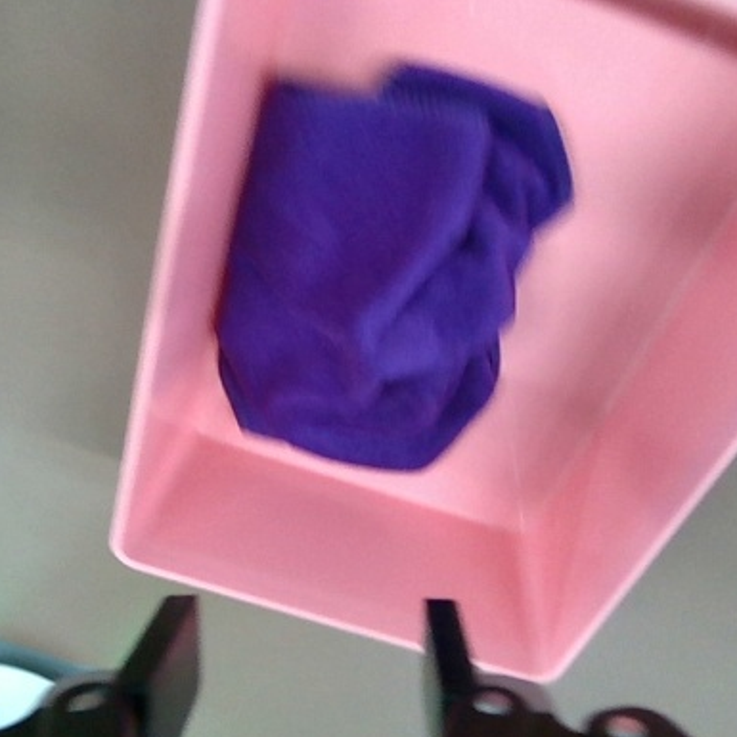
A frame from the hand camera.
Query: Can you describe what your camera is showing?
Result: A crumpled purple cloth lies inside a pink plastic bin on a plain grey surface, with my two dark gripper fingers at the bottom of the view.
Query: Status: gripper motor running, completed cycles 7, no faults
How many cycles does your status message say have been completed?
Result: 7 cycles
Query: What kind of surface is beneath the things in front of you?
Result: They are on a plain, greyish surface.
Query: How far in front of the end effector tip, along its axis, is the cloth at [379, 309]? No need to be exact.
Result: 20 cm
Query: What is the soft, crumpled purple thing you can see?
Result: A piece of fabric
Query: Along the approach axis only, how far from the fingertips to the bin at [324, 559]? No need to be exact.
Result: 25 cm
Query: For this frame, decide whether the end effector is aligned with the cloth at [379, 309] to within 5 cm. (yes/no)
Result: no
